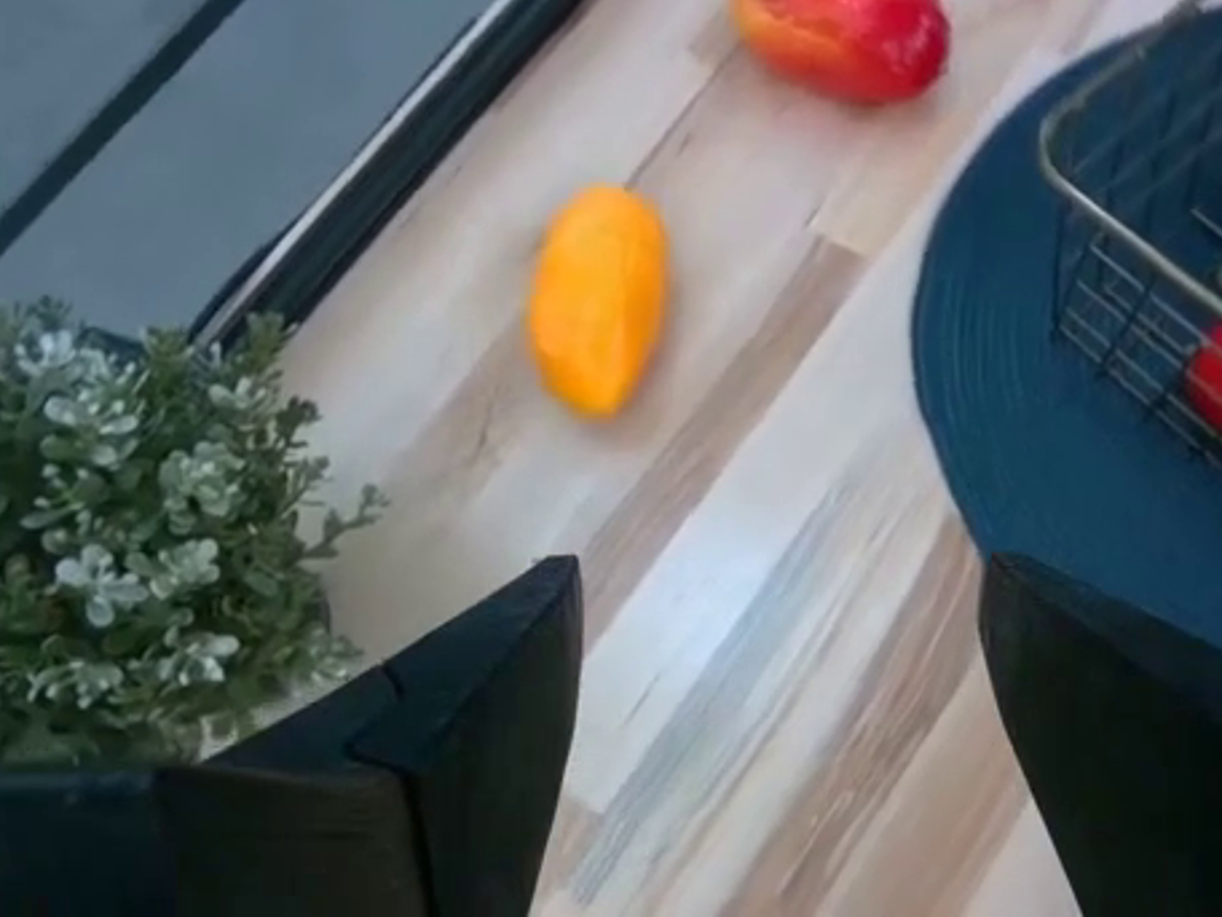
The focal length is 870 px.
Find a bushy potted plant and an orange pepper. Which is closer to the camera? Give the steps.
Bushy potted plant: at (81, 612), depth: about 22.8 cm
Orange pepper: at (598, 298), depth: about 37.2 cm
Compare the depths: 22.8 < 37.2
Closer to the camera: bushy potted plant
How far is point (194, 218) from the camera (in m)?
1.57
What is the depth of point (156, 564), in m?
0.22
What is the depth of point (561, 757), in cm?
9.4
